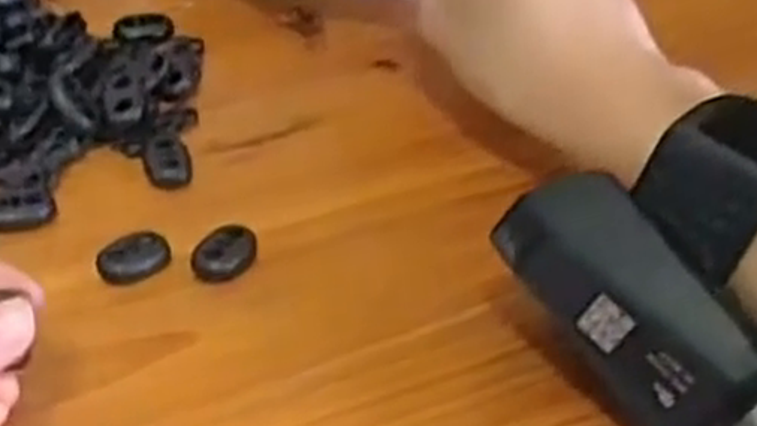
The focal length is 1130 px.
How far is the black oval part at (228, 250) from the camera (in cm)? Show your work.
Opposite edges: (191, 254), (257, 253)
True size ~ 1.9 cm
Size in pixels = sqrt((257 - 191)**2 + (254 - 253)**2) = 66 px
Depth = focal length * true size / size in pixels = 1130 * 1.9 / 66 = 32.5 cm
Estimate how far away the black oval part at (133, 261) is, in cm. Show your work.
Opposite edges: (98, 274), (168, 242)
True size ~ 2.2 cm
Size in pixels = sqrt((168 - 98)**2 + (274 - 242)**2) = 77 px
Depth = focal length * true size / size in pixels = 1130 * 2.2 / 77 = 32.3 cm
